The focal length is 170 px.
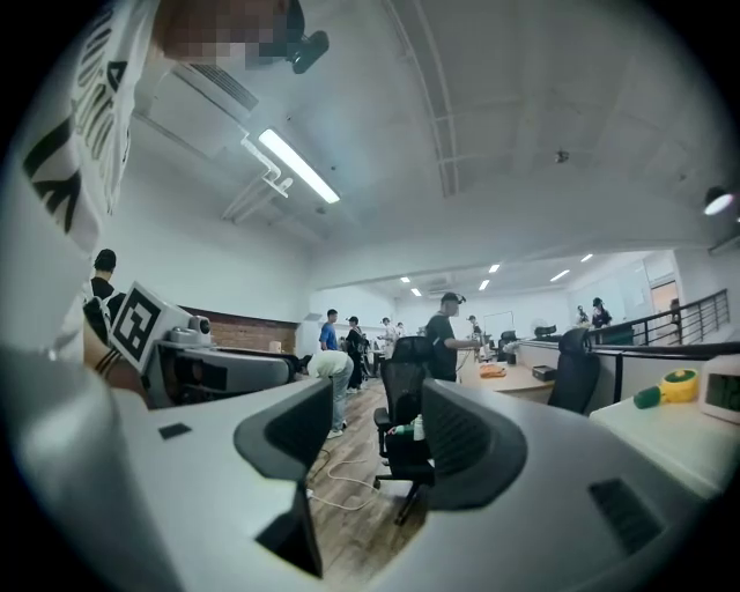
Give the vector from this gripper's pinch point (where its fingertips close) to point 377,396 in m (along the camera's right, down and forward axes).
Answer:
(0.010, 1.893, 2.961)

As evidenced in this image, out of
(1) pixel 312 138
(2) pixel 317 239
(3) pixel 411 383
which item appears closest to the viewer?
(3) pixel 411 383

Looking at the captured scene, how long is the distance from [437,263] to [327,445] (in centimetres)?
278.8

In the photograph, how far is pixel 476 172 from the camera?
222.8 centimetres

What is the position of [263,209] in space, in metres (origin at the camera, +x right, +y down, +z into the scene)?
(-1.921, -1.424, 2.465)

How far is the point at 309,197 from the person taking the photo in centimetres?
244.2

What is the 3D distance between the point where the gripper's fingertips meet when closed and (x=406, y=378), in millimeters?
1276

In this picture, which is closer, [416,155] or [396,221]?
[416,155]

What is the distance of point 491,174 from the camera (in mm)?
2207

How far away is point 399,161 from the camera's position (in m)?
2.038

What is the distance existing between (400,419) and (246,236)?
126.59 inches

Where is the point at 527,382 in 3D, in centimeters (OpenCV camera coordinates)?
(120.0, 70.1, 104.9)

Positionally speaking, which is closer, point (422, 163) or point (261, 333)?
point (422, 163)

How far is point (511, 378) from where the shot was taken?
123.1 cm

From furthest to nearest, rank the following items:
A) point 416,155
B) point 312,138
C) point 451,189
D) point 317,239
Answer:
1. point 317,239
2. point 451,189
3. point 416,155
4. point 312,138

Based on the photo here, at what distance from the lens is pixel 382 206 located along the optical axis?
115.25 inches

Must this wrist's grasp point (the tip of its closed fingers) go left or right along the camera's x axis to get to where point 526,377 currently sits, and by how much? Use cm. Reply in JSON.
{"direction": "right", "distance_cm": 132.1}

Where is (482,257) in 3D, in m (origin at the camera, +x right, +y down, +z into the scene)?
(1.565, -0.553, 2.342)

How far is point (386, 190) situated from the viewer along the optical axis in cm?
256.9

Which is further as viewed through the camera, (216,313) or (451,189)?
(451,189)

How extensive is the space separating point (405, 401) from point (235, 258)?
293.6 centimetres

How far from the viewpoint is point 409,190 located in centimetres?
257.9

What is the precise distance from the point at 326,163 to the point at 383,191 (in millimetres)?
990

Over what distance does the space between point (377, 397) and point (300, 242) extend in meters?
3.461

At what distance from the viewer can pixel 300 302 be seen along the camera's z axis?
335.7 centimetres

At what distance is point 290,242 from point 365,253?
5.081 feet

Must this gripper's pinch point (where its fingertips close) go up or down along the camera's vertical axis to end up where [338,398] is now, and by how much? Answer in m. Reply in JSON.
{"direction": "down", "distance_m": 1.213}
